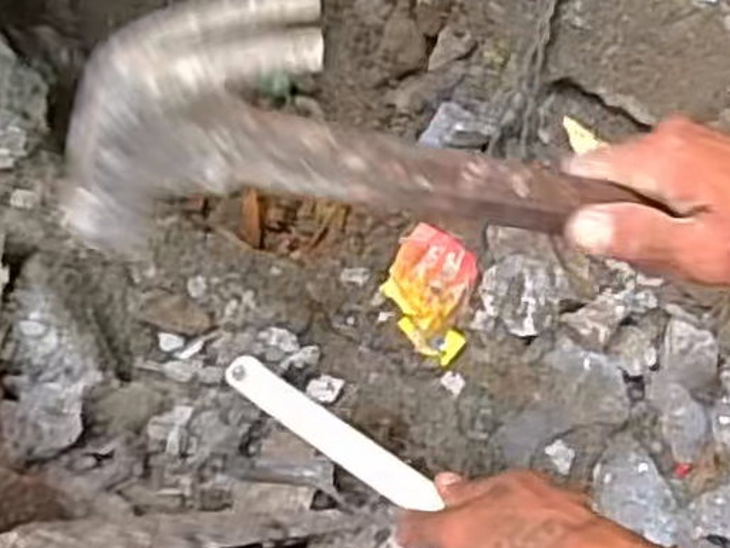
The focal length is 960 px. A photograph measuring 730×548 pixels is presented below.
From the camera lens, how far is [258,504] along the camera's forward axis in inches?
23.64

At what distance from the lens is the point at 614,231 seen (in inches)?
14.46

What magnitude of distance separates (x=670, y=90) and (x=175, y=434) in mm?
406

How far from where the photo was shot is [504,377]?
0.73 meters

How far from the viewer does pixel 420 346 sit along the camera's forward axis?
2.407 feet

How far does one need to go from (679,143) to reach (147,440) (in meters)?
0.40

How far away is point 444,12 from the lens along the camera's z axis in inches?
33.52

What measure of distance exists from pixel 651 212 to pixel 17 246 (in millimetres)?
443

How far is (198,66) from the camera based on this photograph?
11.33 inches

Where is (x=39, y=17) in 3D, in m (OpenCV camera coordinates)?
(-0.307, -0.255, 1.035)

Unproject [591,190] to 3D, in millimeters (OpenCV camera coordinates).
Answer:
(92, -34, 378)

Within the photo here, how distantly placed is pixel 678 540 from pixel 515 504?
22.7cm

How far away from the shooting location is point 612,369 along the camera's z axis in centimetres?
69.0

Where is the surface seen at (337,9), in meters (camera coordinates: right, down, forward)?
(-0.021, -0.264, 0.976)

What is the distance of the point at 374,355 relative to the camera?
2.386 feet

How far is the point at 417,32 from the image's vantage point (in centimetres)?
84.3

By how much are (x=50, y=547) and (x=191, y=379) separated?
34.4cm
